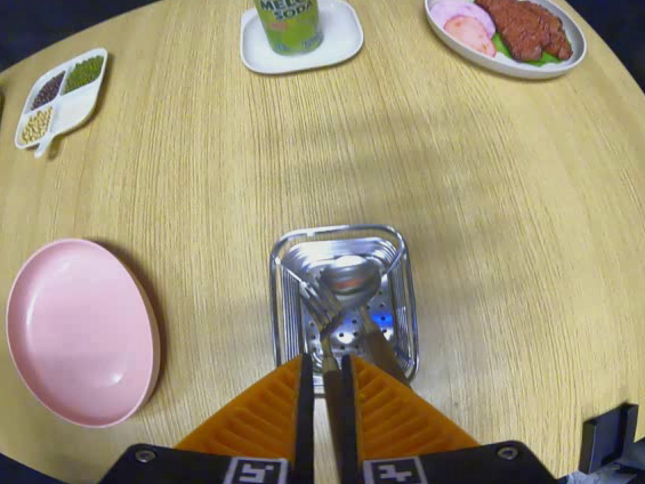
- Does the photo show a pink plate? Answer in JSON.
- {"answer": true}
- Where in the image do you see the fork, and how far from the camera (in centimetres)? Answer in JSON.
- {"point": [319, 305], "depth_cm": 28.1}
